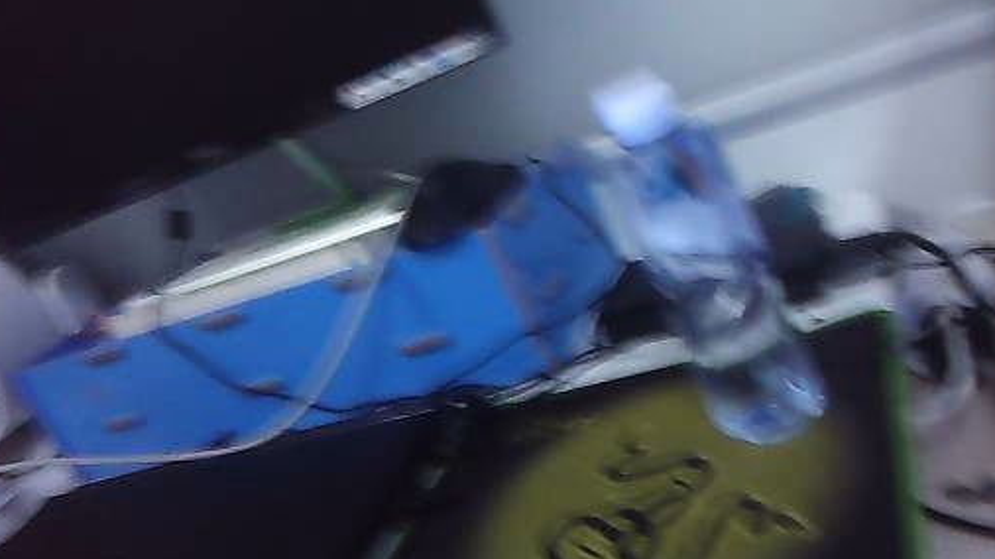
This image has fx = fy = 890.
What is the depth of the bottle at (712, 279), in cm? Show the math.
True size ≈ 19.2 cm
Opposite edges: (614, 82), (791, 438)
Size in the image = √((791 - 614)² + (438 - 82)²) = 398 px
Distance from the camera = focal length · true size / size in the image = 890 · 19.2 / 398 = 42.9 cm
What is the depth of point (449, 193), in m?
0.629
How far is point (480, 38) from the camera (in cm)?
64.9
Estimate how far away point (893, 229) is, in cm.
55.6
